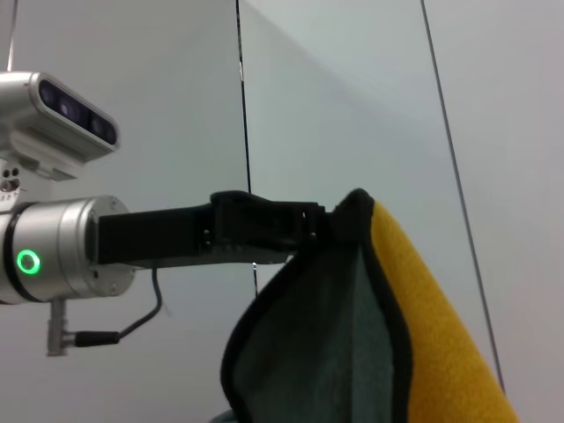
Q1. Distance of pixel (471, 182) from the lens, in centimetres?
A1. Approximately 58.1 cm

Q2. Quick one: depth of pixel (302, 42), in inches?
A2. Approximately 32.8 in

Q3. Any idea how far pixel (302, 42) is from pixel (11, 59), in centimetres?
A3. Approximately 41.0 cm

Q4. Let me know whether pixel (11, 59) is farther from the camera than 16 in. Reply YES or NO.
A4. YES

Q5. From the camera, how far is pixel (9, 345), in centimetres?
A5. Approximately 61.1 cm

